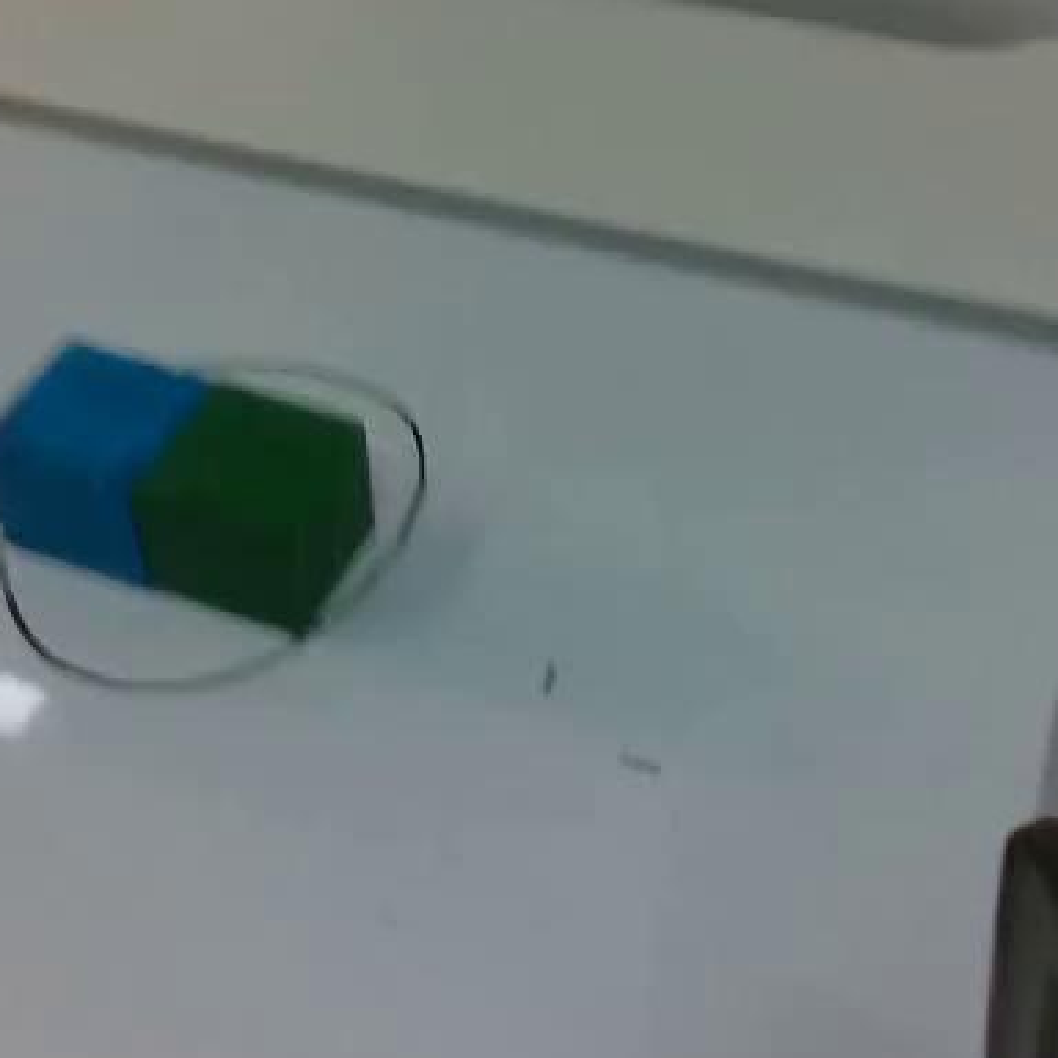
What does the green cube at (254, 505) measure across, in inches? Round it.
3 in.
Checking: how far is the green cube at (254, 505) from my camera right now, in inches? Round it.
18 in.
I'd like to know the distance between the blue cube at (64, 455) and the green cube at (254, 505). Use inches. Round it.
2 in.
